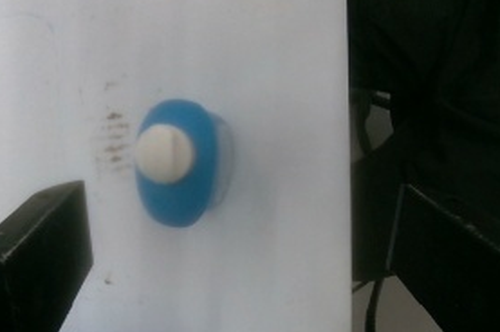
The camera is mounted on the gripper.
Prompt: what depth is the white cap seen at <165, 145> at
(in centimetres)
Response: That's 21.2 centimetres.

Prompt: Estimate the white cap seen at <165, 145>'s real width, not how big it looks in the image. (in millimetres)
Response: That'd be about 32 millimetres.

